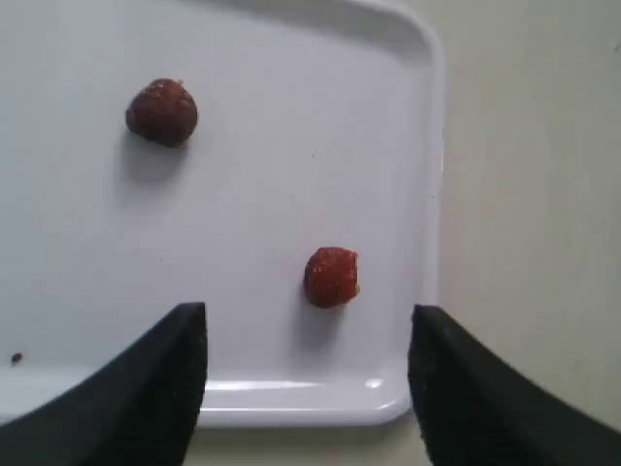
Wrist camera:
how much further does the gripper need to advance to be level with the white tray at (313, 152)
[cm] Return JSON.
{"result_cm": 11}
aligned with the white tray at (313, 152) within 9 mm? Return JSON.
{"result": false}
